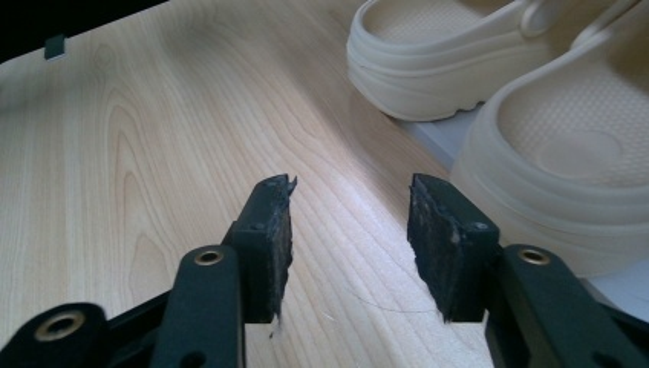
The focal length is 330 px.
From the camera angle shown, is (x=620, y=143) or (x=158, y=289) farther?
(x=158, y=289)

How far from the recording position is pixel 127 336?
0.210 feet

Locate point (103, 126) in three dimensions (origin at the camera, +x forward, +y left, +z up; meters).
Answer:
(0.277, 0.185, 0.049)

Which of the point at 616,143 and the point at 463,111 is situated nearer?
the point at 616,143

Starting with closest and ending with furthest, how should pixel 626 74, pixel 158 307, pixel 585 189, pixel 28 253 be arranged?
pixel 158 307, pixel 585 189, pixel 626 74, pixel 28 253

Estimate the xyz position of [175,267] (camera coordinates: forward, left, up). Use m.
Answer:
(0.191, 0.085, -0.048)

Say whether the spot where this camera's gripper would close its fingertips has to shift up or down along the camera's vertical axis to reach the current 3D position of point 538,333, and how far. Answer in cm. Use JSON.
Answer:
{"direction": "down", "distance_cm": 1.6}

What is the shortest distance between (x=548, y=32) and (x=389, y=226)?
14.0cm

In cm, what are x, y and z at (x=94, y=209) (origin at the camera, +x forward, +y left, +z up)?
(22.6, 15.7, -1.7)

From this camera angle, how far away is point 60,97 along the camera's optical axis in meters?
0.31

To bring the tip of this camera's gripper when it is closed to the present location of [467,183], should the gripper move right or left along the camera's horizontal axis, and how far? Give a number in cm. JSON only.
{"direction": "right", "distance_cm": 5.5}

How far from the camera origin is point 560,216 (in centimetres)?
11.8

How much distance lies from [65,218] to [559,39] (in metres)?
0.33

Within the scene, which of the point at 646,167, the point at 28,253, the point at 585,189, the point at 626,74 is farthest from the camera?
the point at 28,253

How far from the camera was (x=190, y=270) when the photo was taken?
67 millimetres

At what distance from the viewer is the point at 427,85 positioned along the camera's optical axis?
0.19 meters

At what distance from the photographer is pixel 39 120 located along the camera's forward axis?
0.969 feet

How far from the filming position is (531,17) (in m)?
0.17

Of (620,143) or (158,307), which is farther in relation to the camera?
(620,143)

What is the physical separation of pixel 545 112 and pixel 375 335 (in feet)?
0.44

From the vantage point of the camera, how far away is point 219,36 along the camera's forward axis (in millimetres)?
335

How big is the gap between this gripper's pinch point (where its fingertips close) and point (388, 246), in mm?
77

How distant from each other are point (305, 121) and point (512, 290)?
19.9cm

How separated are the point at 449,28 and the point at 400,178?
4.23 inches

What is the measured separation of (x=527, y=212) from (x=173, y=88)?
0.941 ft

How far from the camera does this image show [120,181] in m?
0.24

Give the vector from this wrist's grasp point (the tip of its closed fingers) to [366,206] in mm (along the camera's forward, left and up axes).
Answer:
(84, -17, -4)
